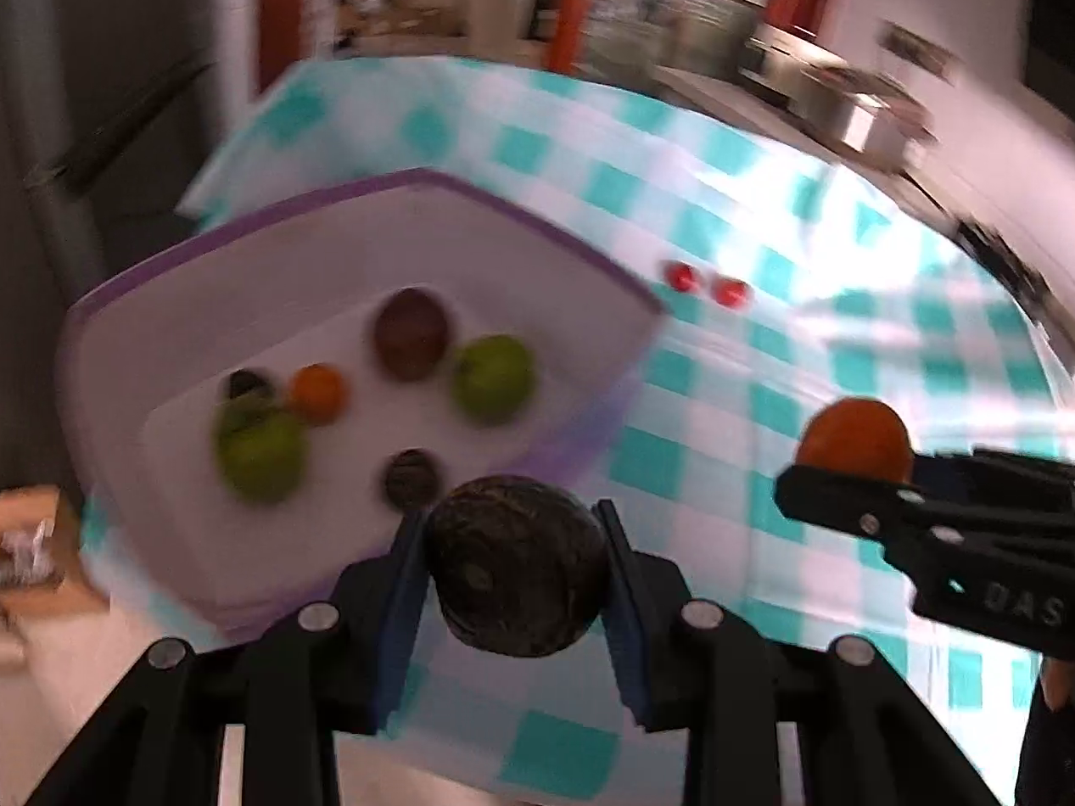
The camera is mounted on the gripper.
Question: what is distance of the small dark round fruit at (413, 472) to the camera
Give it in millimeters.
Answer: 324 millimeters.

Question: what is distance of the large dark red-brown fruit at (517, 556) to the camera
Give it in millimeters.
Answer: 94 millimeters.

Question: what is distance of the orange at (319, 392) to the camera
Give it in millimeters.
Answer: 338 millimeters.

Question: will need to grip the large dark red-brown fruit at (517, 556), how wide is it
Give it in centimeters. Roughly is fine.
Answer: 4 centimeters.

